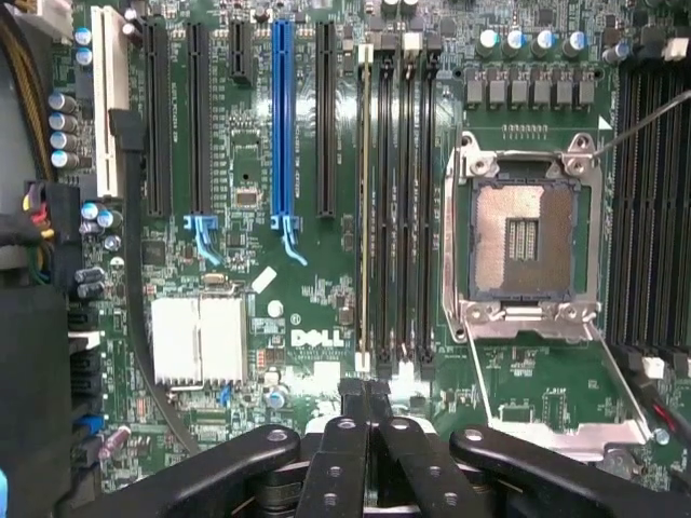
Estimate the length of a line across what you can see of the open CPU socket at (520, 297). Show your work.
Actual size ≈ 7.7 cm
Edge pixels: (444, 311), (598, 283)
Size in the image = √((598 - 444)² + (311 - 283)²) = 157 px
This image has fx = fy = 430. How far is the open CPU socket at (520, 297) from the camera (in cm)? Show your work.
Depth = focal length × actual size / size in the image = 430 × 7.7 / 157 = 21.1 cm
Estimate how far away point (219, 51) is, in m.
0.205
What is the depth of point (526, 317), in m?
0.204
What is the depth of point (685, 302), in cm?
20.6
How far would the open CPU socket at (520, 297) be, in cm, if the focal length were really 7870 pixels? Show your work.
Depth = focal length × actual size / size in the image = 7870 × 7.7 / 157 = 386.0 cm
